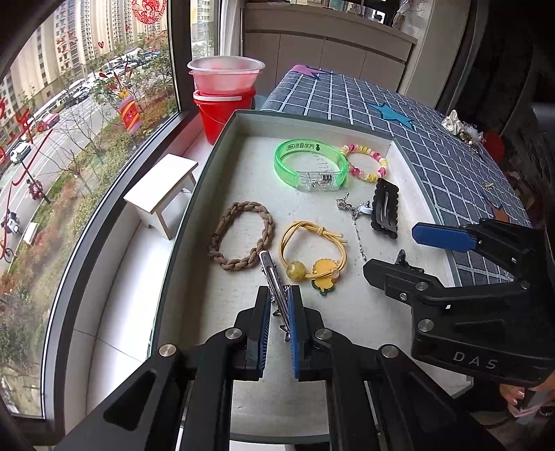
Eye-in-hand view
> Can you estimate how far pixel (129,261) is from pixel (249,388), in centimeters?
83.1
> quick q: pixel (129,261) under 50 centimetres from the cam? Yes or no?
no
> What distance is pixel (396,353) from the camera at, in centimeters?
6.0
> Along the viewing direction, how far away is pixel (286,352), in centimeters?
12.0
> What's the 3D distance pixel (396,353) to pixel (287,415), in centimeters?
8.6
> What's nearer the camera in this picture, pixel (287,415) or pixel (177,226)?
pixel (287,415)
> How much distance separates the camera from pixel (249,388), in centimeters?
10.6
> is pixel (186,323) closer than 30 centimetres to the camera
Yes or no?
yes
